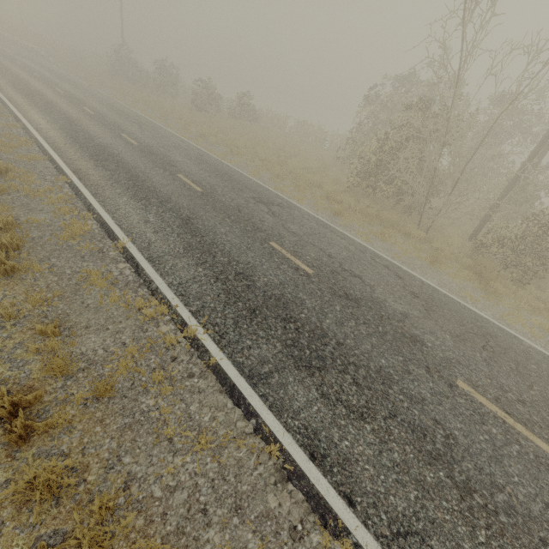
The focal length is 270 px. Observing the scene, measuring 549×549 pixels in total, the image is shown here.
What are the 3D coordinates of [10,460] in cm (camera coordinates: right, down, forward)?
(-328, 231, 341)

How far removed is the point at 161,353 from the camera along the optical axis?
496 cm

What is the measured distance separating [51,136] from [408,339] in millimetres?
16141

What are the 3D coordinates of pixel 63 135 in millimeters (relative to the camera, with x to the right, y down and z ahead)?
(-9623, -6305, 12492)

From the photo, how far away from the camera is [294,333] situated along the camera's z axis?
19.1 ft

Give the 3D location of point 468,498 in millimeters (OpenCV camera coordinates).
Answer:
(2802, 3235, 3959)

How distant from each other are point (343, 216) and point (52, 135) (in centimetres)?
1360

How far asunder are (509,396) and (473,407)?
112cm

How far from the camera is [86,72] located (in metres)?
30.3

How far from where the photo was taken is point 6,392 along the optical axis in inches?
147

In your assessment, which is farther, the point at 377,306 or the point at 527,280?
the point at 527,280

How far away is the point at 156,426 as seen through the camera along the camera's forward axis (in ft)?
13.3

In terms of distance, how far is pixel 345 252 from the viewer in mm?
9258

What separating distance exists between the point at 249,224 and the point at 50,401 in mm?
6810

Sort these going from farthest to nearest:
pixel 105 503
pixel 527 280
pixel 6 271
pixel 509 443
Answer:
pixel 527 280 > pixel 6 271 > pixel 509 443 > pixel 105 503

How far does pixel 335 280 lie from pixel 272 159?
1280cm

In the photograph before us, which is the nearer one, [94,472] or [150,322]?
[94,472]

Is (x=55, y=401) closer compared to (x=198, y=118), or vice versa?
(x=55, y=401)

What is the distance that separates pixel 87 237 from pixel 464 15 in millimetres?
12958

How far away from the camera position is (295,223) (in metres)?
10.3

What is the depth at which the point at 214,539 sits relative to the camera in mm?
3234

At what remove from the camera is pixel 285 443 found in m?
4.11

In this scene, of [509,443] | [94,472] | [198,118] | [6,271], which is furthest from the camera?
[198,118]
